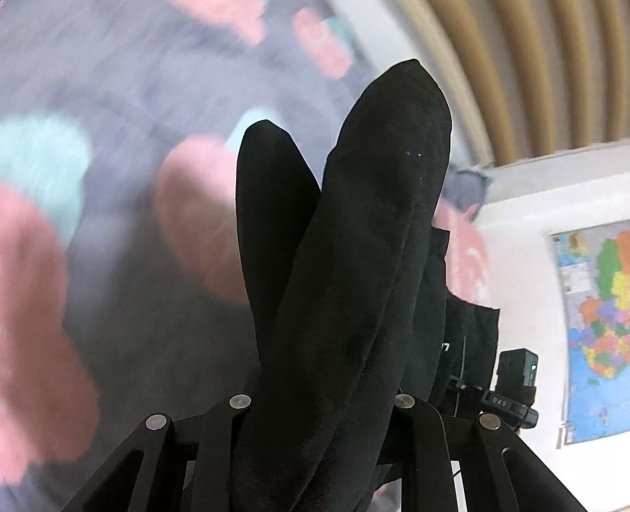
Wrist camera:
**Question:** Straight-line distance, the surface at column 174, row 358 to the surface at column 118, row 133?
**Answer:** About 0.210 m.

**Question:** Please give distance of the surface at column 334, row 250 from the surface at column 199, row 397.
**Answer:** Approximately 0.203 m.

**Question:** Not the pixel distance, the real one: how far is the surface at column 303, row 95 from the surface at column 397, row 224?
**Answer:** approx 0.453 m

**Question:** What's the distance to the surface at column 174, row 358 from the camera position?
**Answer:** Around 0.199 m.

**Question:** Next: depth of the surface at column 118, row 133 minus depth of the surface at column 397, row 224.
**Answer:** by 0.103 m

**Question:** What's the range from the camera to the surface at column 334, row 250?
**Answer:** 0.087 m from the camera.

